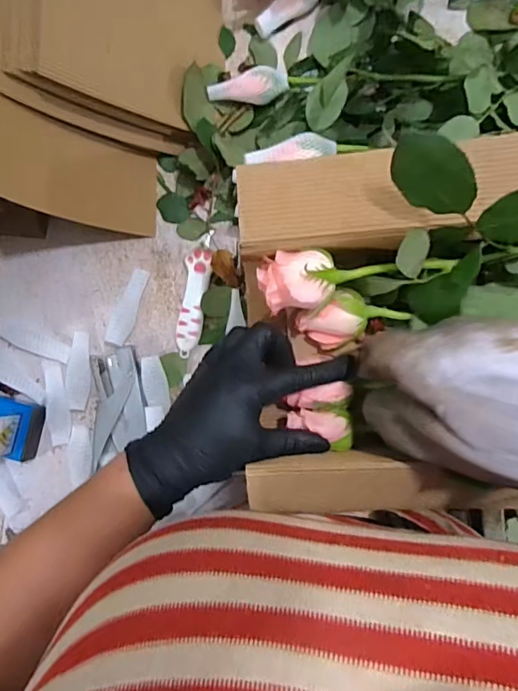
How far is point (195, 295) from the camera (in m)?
0.526
